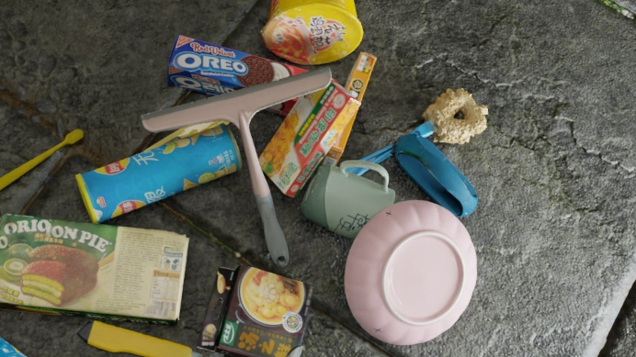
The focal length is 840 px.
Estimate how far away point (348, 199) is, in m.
1.075
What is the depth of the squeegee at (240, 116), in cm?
108.3
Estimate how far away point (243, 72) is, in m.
1.155
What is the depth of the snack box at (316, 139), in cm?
112.4
